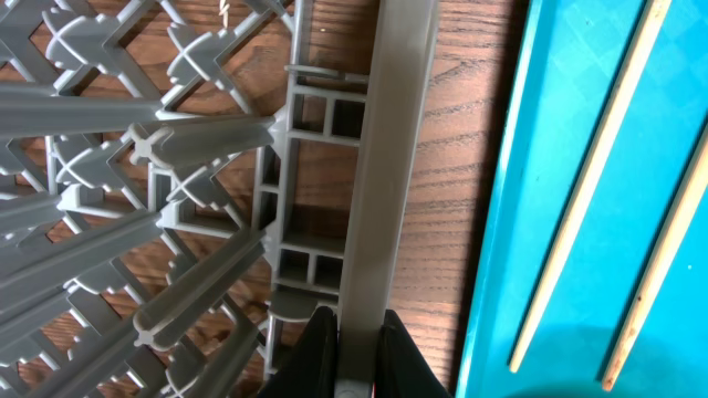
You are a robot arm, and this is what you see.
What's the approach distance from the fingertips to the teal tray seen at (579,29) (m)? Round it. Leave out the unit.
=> 0.09
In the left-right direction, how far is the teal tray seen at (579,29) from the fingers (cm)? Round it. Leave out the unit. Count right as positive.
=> 9
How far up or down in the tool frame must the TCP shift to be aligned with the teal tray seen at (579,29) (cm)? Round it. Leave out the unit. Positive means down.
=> -7
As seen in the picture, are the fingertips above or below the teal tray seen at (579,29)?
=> below
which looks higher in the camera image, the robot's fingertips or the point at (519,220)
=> the point at (519,220)
